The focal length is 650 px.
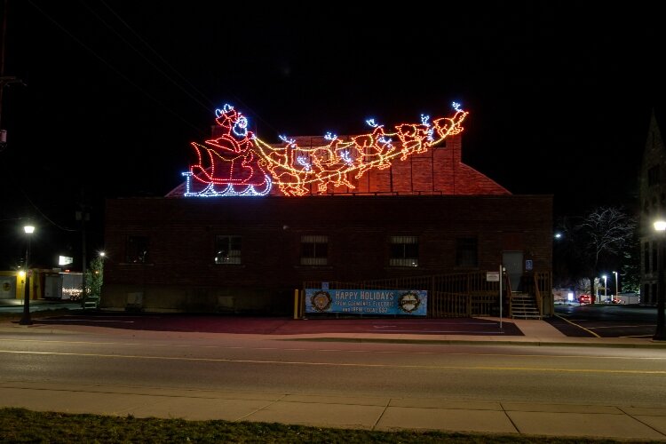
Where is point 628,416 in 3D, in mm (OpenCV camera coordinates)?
(4162, 2735, 9164)

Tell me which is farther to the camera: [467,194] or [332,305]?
[467,194]

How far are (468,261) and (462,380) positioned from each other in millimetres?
19831

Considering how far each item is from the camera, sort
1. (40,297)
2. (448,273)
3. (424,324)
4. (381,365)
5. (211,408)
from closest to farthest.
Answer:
(211,408) → (381,365) → (424,324) → (448,273) → (40,297)

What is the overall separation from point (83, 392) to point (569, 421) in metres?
7.65

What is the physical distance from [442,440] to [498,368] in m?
7.27

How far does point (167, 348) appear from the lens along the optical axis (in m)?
18.7

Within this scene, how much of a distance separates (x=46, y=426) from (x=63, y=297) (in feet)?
171

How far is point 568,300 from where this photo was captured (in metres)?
69.3

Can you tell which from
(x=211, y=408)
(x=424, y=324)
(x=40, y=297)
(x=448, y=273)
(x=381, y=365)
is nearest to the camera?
(x=211, y=408)

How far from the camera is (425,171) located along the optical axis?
36594 millimetres

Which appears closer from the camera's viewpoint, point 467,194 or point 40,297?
point 467,194

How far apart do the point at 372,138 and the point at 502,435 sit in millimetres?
27595

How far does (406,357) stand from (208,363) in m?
5.03

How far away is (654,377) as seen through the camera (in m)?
12.9

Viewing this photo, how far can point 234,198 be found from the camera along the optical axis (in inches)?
1352

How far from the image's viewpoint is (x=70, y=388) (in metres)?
11.2

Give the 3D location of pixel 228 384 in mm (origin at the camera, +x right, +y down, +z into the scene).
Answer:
(-1905, 2974, 11867)

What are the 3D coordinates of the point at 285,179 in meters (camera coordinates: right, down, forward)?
(-2.69, -2.39, 36.78)

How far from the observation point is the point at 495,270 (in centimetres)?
3114

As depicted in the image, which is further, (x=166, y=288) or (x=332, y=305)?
(x=166, y=288)

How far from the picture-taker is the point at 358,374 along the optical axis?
13.3m

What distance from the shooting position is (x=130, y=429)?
25.4ft
